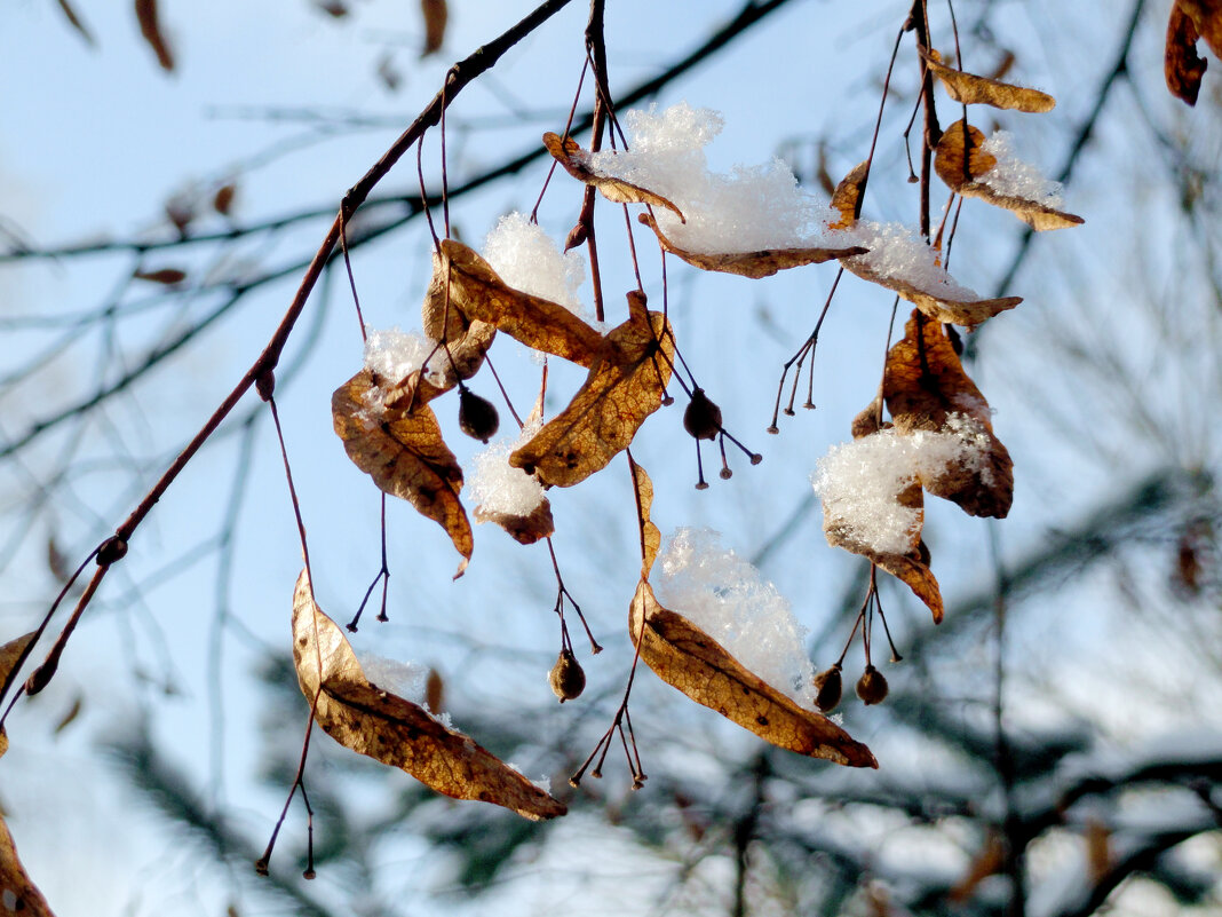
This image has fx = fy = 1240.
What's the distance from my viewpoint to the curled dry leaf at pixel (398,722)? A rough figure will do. About 21cm.
